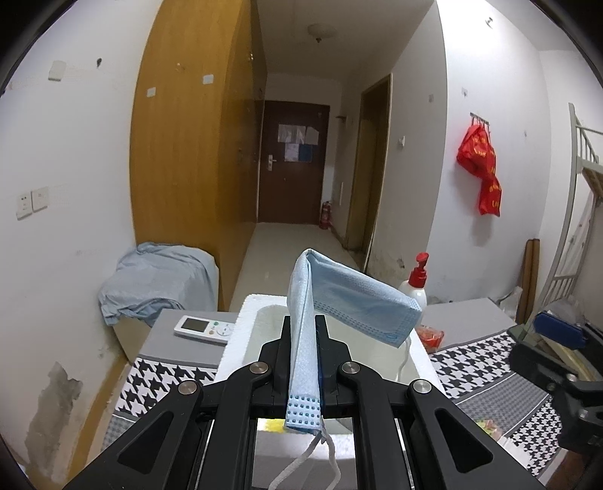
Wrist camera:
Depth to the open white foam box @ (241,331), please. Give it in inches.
7.9 in
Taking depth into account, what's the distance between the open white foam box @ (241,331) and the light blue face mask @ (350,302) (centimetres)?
11.3 cm
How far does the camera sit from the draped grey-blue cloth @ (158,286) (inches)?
36.4 in
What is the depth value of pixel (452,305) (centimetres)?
54.1 cm
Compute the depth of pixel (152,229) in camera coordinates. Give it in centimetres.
120.9 cm
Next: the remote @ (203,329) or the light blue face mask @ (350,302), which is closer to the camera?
the light blue face mask
